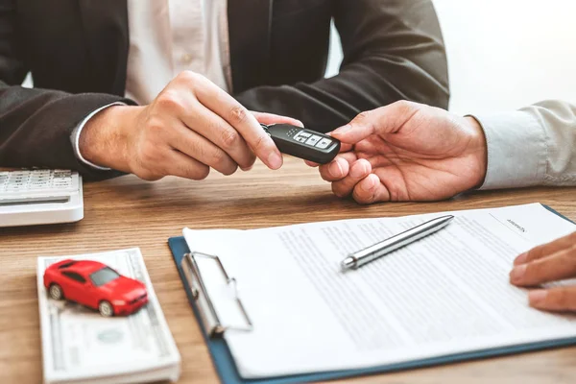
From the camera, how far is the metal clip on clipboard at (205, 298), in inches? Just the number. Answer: 29.9
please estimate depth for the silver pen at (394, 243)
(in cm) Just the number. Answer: 84.9
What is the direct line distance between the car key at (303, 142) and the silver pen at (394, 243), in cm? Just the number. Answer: 15.0
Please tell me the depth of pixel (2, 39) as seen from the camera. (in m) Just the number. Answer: 1.225
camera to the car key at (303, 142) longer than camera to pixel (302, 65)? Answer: No
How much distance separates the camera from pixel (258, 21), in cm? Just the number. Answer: 124.8
